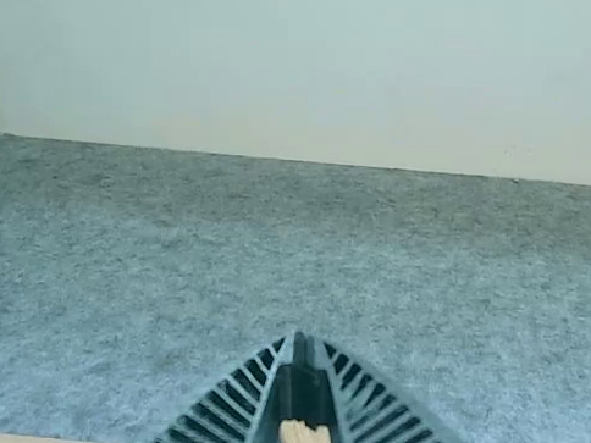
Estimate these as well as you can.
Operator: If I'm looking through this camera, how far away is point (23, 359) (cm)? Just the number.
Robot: 27.7
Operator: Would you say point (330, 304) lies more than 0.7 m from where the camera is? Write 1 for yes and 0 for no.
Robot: 0
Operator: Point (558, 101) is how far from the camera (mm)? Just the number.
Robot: 403
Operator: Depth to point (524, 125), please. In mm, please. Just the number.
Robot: 416
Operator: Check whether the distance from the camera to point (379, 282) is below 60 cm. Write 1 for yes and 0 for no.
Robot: 1
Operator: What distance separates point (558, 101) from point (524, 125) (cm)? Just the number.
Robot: 2.9
